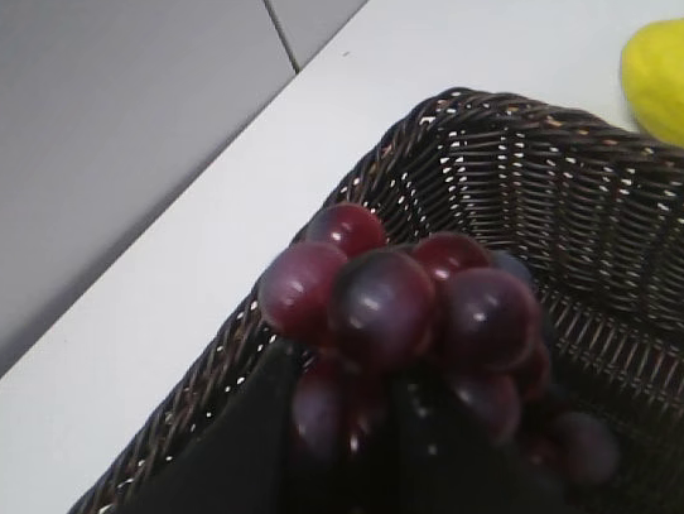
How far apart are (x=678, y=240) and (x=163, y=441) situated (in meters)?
0.225

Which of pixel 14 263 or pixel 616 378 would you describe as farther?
pixel 14 263

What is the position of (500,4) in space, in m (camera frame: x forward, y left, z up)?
(0.437, -0.113, 0.180)

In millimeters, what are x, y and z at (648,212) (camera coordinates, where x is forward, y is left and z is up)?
(261, -127, 19)

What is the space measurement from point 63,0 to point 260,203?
167 millimetres

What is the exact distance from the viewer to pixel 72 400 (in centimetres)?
38.9

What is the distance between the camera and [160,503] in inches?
2.76

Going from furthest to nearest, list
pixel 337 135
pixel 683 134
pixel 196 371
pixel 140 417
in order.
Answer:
pixel 337 135, pixel 140 417, pixel 683 134, pixel 196 371

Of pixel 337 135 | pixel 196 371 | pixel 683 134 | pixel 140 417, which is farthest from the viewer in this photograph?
pixel 337 135

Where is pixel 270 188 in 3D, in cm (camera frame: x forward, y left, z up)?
(42.2, 4.9, 4.7)

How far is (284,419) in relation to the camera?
0.096m

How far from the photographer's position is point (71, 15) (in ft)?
1.080

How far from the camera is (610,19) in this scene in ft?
1.318

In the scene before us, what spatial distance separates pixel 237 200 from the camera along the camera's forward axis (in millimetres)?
426

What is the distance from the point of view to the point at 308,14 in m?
0.454

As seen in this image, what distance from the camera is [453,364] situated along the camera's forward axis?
0.352 feet

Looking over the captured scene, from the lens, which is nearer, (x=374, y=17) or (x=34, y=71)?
(x=34, y=71)

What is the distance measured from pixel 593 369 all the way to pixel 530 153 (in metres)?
0.108

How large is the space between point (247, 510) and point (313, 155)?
365 millimetres

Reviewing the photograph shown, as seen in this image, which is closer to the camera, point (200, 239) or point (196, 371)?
point (196, 371)

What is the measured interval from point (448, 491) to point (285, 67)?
1.424ft

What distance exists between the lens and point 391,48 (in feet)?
1.478

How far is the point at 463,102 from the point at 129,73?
21.1 cm
